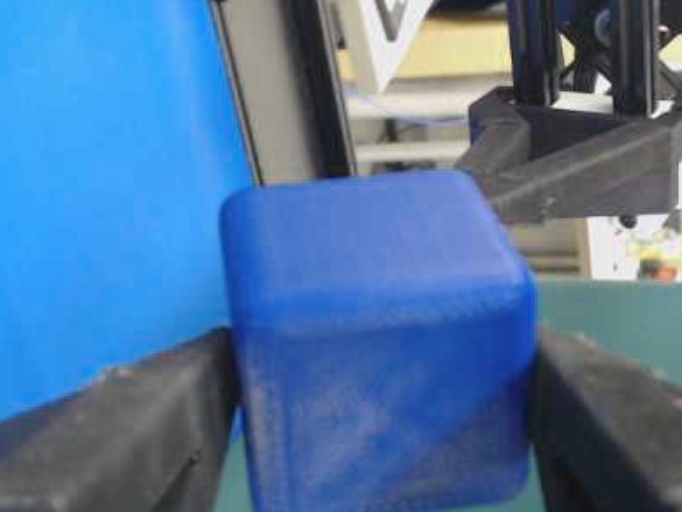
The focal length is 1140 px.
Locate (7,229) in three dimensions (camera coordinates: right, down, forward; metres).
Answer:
(-0.153, -0.012, 0.533)

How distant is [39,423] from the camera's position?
0.11 meters

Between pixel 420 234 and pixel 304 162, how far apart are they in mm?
696

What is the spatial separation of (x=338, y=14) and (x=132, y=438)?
3.282 ft

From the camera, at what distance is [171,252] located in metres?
0.66

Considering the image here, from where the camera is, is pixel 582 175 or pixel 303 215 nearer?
pixel 303 215

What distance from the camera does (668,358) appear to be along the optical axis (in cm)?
78.1

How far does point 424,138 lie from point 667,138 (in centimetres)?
228.7

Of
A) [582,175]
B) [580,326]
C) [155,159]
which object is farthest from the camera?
[580,326]

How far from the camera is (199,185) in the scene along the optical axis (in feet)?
2.25

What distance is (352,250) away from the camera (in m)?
0.15

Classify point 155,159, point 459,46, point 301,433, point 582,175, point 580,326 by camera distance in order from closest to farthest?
point 301,433 → point 582,175 → point 155,159 → point 580,326 → point 459,46

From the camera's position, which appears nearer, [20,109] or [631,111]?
[631,111]

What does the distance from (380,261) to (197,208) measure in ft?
1.81

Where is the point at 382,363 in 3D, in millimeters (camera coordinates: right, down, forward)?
(5, 13, 140)

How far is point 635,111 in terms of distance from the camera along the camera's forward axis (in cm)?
31.7

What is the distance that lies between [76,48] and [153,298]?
146 millimetres

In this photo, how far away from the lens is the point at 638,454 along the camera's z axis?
0.326ft

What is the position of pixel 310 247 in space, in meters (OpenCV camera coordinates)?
(-0.004, -0.001, 0.146)

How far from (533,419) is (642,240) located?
102.46 inches

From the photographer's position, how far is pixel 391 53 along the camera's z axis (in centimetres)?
114.1

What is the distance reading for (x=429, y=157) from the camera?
95.14 inches

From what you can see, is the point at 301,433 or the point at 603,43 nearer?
the point at 301,433
